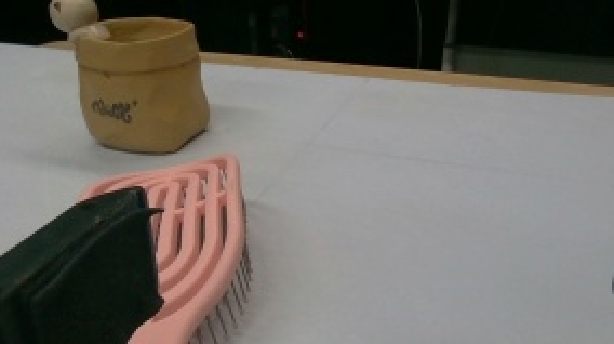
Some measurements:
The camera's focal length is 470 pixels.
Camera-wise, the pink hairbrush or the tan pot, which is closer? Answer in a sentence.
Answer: The pink hairbrush is closer.
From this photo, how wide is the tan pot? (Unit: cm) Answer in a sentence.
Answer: I'd say 7.7 cm.
